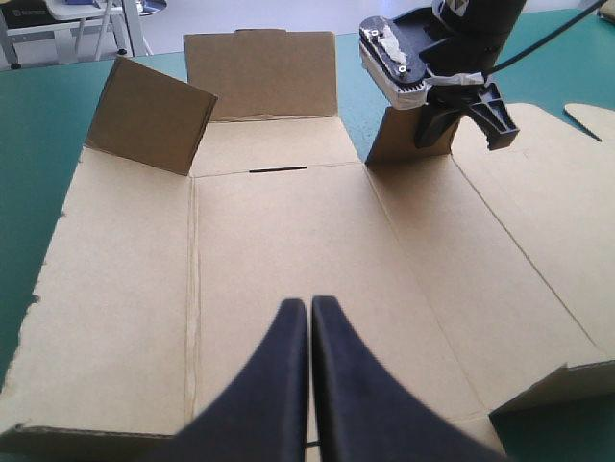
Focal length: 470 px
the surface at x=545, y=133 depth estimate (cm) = 55.9
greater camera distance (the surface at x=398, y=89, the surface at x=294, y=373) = surface at x=398, y=89
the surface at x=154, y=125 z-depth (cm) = 41.4
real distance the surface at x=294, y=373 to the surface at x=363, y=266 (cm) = 30.9
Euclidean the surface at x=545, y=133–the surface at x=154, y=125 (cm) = 43.6
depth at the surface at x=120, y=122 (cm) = 40.5
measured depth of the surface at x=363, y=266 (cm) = 38.6
